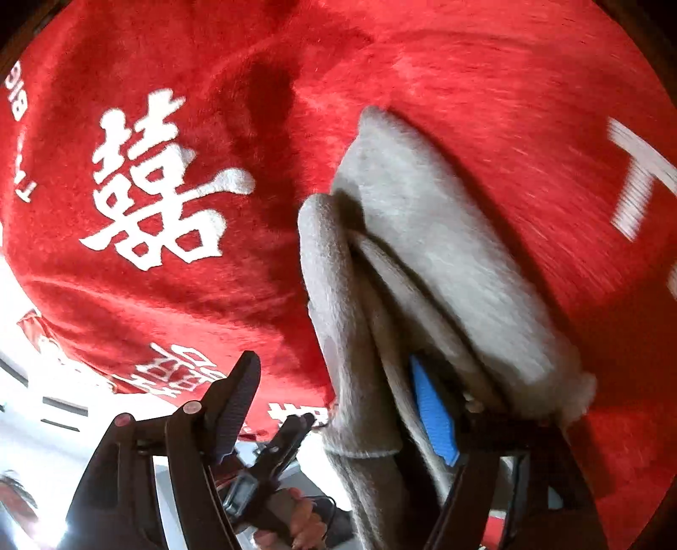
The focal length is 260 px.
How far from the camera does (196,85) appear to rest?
0.160 m

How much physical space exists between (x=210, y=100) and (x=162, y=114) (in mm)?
51

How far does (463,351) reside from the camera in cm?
9.1

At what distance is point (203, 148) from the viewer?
21.5 centimetres

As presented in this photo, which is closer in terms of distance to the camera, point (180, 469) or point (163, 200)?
point (180, 469)

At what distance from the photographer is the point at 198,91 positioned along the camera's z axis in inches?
6.55

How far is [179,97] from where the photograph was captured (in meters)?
0.164

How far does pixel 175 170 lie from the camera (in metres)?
0.221

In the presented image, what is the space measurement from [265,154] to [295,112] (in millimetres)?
57

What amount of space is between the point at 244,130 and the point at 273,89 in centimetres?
5.3

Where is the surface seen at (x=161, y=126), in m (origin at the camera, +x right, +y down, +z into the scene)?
(-0.170, -0.160, 0.179)

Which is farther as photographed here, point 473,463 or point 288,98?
point 288,98

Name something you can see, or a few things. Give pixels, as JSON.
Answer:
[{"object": "red blanket", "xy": [508, 106]}]

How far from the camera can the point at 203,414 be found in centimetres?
7.4

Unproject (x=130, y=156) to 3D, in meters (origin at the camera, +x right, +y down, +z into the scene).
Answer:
(-0.217, -0.141, 0.190)

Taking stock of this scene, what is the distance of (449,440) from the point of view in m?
0.067

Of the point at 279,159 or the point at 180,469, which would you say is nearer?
the point at 180,469

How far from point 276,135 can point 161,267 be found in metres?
0.231
